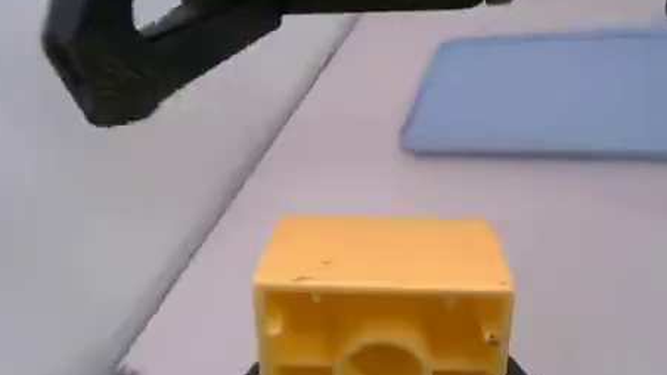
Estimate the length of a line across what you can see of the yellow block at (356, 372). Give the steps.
Physical span ≈ 3.1 cm
Edges: (261, 372), (503, 372)
Span in pixels = 503 − 261 = 242 px
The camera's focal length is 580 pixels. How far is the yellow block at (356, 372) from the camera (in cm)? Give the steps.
Depth = focal length × physical span ÷ span in pixels = 580 × 3.1 ÷ 242 = 7.4 cm
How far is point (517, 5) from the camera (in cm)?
89.5
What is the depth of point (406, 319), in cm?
7.4
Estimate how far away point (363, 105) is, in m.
0.774
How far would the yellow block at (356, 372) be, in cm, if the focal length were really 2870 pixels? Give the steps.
Depth = focal length × physical span ÷ span in pixels = 2870 × 3.1 ÷ 242 = 36.8 cm
